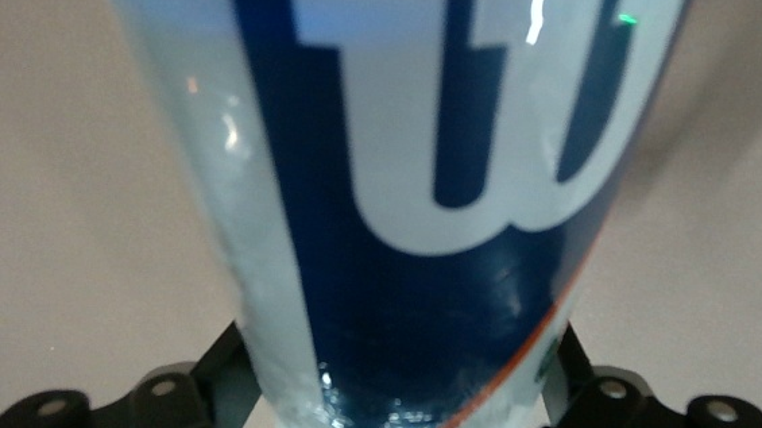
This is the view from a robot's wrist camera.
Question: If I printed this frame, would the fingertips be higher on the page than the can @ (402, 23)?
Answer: No

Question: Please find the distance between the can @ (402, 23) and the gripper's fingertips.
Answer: About 0.112m

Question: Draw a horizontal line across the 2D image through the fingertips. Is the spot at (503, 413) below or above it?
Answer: Below

